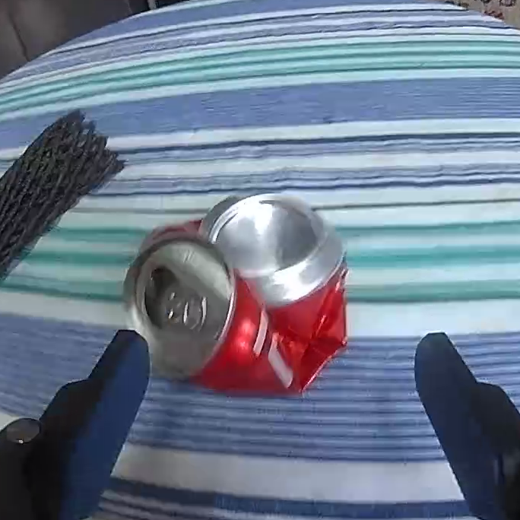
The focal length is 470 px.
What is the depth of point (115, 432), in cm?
9.1
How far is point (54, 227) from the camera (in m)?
0.258
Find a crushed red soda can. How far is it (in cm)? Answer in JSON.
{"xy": [233, 296], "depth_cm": 14.9}
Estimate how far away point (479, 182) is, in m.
0.235
